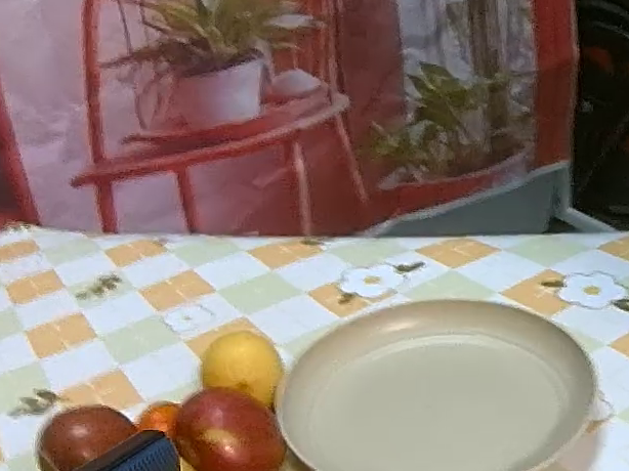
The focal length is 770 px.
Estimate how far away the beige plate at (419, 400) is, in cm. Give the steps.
True size ~ 19.4 cm
Edges: (280, 400), (594, 400)
Size in the image = 594 - 280 = 314 px
Distance = focal length * true size / size in the image = 770 * 19.4 / 314 = 47.6 cm
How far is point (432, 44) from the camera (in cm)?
128.8
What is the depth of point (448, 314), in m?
0.546
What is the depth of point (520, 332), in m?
0.524
